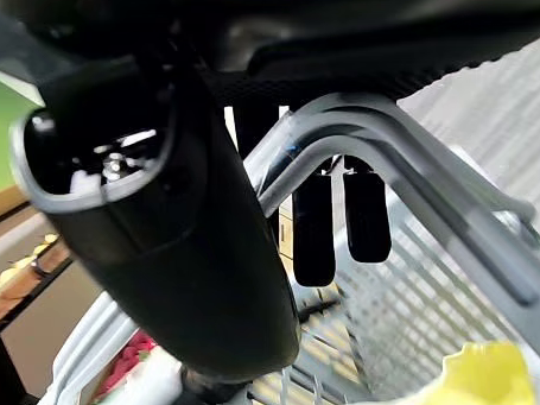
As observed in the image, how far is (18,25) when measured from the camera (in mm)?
48

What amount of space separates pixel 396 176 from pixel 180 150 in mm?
42

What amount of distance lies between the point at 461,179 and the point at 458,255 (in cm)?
1.4

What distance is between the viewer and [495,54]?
61 millimetres

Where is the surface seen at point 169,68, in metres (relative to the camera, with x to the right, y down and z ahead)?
(-0.015, -0.020, 0.055)

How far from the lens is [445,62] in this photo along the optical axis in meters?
0.061

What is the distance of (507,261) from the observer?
0.199 feet

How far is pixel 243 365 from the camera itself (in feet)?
0.246

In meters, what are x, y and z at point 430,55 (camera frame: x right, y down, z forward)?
(0.027, -0.024, 0.059)

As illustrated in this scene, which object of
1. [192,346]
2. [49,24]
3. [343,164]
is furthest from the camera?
[343,164]

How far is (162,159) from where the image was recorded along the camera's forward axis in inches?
2.02

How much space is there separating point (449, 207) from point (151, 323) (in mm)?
59

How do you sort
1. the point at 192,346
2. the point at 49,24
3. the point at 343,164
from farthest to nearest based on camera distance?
the point at 343,164 > the point at 192,346 > the point at 49,24

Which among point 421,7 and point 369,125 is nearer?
point 421,7

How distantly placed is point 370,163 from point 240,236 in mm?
33

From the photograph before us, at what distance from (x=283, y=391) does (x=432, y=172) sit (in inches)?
10.88

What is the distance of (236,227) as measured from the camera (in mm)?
61

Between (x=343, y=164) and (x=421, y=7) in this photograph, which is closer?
(x=421, y=7)

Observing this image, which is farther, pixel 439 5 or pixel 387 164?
pixel 387 164

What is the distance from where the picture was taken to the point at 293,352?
0.083 m

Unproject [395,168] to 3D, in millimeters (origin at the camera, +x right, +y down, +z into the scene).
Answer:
(25, -7, 71)

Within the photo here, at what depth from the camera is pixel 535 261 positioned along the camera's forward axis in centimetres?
6.1
